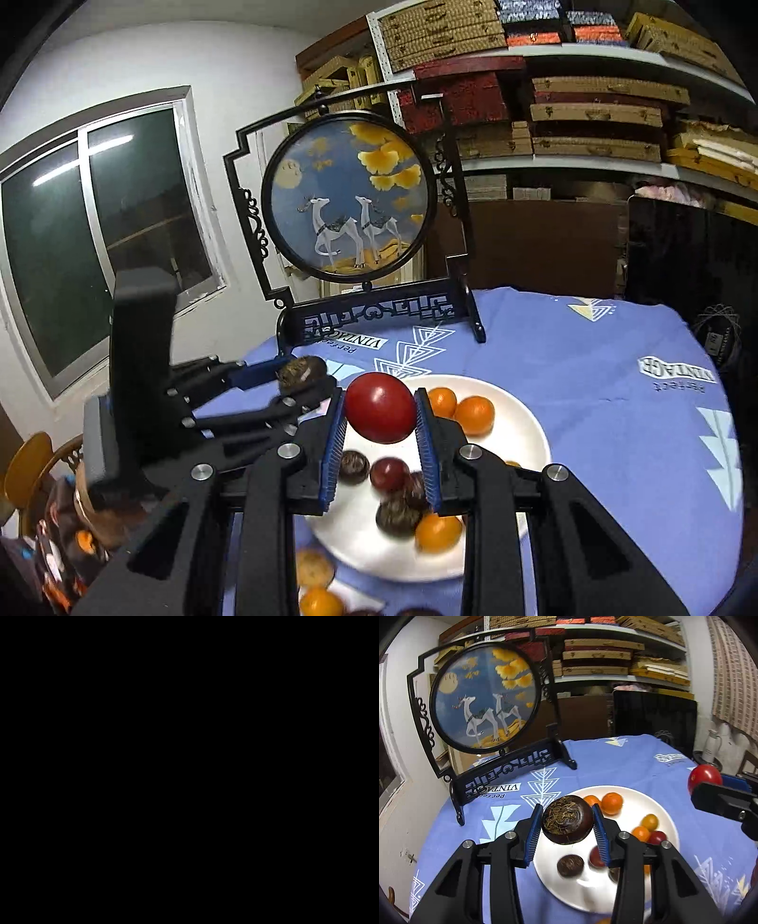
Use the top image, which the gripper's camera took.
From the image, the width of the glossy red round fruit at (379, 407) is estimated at 28 mm.
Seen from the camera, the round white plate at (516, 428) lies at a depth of 277 mm.
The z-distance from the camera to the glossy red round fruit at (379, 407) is 106 mm.
